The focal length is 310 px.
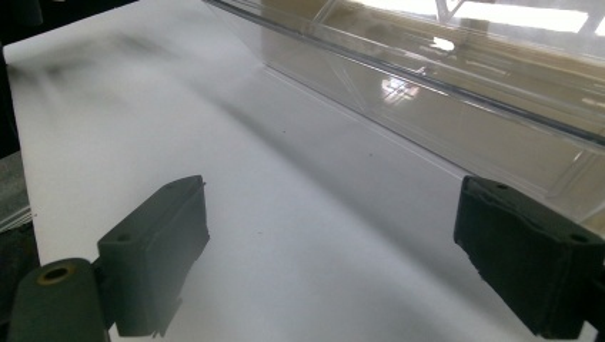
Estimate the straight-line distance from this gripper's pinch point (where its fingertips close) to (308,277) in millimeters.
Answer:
55

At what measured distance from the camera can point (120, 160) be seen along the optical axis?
0.747 ft

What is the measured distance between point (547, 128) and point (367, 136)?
12.2cm

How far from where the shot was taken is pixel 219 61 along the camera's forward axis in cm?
31.2

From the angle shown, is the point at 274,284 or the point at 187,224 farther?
the point at 274,284

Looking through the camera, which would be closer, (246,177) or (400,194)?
(400,194)

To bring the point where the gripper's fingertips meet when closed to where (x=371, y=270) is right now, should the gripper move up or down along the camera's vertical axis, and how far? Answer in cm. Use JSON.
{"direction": "down", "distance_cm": 4.0}

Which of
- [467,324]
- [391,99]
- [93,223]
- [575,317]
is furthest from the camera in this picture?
[93,223]

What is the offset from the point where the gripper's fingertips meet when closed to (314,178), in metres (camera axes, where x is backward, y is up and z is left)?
(-0.075, 0.002, 0.001)

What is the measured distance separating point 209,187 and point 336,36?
118mm

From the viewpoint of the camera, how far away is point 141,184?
207 millimetres

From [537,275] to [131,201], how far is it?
0.676ft

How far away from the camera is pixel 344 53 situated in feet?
0.438

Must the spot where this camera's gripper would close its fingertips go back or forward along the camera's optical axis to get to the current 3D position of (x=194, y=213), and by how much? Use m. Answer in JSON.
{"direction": "back", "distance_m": 0.028}

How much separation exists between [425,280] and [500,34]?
211 mm

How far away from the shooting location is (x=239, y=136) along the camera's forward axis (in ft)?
0.740

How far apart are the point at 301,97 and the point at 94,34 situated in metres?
0.357

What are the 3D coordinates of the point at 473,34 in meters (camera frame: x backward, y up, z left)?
(-0.252, 0.111, -0.140)

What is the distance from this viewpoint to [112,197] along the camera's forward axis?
0.203 m

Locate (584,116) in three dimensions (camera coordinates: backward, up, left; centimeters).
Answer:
(-8.3, 1.5, -7.6)

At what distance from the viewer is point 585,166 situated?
108mm

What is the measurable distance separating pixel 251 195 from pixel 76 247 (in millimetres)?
106

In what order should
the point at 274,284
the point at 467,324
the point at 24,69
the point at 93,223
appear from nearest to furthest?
the point at 467,324, the point at 274,284, the point at 93,223, the point at 24,69

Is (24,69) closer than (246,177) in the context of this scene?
No

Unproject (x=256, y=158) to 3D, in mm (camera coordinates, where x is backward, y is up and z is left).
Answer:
(-207, 8, 31)

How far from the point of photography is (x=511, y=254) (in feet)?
0.250

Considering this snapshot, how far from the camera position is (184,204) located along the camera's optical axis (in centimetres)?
7.9
